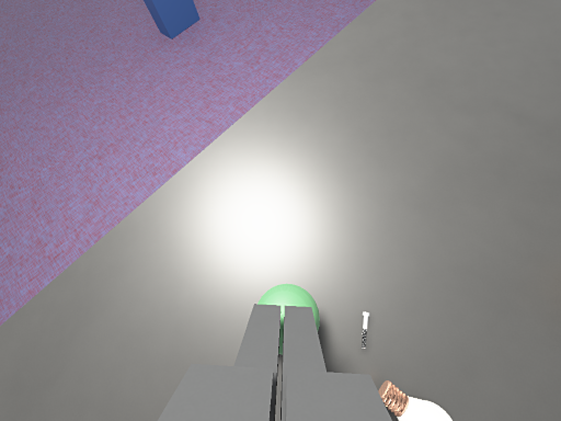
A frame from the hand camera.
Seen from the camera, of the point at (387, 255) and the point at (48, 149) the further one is the point at (48, 149).
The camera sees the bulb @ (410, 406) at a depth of 131 millimetres.
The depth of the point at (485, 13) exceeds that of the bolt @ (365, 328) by 114 millimetres.
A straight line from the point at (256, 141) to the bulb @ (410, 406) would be 219 millimetres long.
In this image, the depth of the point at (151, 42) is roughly 1592 millimetres.
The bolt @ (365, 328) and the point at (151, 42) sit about 2019 millimetres from each other.
